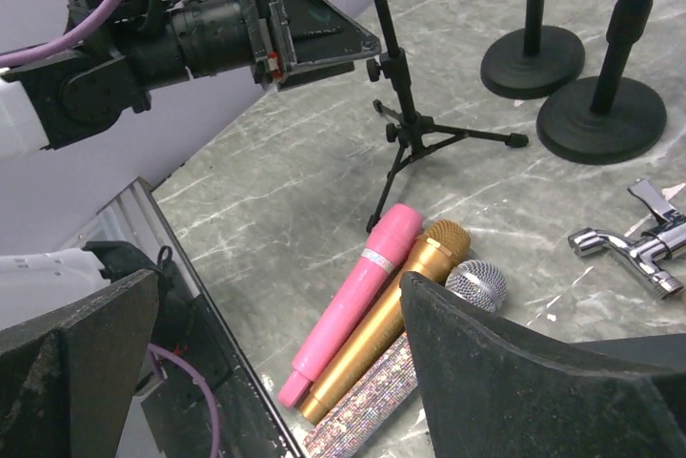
Is the small tripod stand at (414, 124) leftward or rightward of the gripper? -> right
Is the metal faucet leftward or rightward of the gripper? -> right
Is the pink mic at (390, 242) leftward or rightward of the gripper? -> right
How far in front of the end effector tip, along its axis, is the metal faucet? I need it in meters. A rough figure will do. -> 0.13
